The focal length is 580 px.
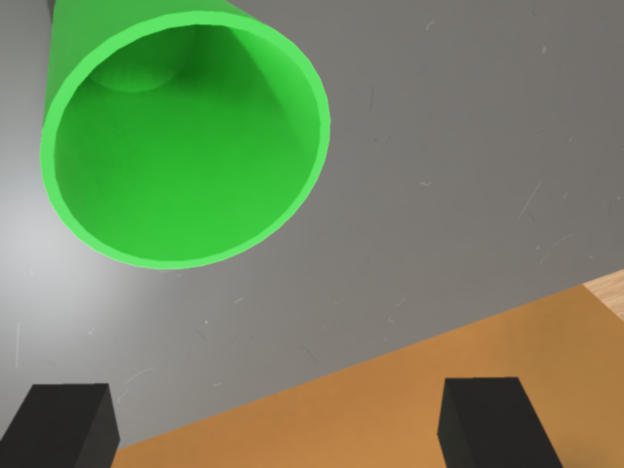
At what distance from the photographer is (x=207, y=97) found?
0.226 m

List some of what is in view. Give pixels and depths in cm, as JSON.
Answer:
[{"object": "cup", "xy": [176, 129], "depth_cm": 22.4}]

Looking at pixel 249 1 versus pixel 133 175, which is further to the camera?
pixel 249 1

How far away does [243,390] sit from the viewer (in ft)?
1.343

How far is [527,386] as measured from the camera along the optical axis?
2.560 ft

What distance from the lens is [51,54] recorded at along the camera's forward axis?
0.169m

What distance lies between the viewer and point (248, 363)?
0.392 meters

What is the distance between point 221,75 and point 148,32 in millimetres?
89

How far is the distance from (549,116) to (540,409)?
0.515 m

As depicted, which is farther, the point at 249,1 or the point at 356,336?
the point at 356,336

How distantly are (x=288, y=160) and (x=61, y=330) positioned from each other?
18.8 centimetres

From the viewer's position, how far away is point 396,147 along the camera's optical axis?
0.326 meters

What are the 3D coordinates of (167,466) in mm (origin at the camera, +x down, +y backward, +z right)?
(273, -679, -170)

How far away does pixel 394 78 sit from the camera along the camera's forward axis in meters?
0.296

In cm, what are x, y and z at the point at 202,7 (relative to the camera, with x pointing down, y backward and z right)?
(-5.5, -13.9, -2.6)

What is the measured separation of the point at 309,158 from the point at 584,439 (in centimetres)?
70.1

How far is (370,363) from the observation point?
0.802 m

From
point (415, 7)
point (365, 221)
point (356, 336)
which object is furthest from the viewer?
point (356, 336)
